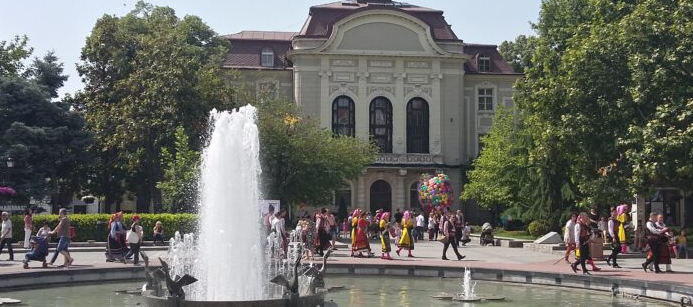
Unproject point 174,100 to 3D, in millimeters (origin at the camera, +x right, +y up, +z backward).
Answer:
(-8261, 2547, -42854)

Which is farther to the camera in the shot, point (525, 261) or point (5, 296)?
point (525, 261)

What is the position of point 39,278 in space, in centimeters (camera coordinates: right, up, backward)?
(-692, -282, -2017)

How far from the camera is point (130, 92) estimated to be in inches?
1771

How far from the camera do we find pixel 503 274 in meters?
21.2

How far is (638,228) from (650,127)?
14.3ft

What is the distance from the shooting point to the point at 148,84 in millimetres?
43724

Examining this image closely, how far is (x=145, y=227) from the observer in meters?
35.1

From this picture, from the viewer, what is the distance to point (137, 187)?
5012 centimetres

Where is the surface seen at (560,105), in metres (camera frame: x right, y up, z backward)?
(7.38, 1.66, -30.71)

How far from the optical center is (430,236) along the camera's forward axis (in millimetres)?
42511

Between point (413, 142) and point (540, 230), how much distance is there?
21.6 m

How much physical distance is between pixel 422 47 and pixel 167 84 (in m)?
22.0

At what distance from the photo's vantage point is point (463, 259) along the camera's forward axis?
88.4 feet

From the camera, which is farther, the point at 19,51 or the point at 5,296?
the point at 19,51

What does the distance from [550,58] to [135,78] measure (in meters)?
20.6

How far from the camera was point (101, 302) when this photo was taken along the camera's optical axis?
1719 centimetres

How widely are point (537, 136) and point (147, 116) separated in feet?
65.4

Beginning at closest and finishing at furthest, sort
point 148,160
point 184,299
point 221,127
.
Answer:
point 184,299 → point 221,127 → point 148,160

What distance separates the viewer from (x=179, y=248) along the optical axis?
19.5 m

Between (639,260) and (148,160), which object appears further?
(148,160)

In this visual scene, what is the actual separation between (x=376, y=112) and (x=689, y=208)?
22.1m

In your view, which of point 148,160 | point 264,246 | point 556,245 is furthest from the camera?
point 148,160
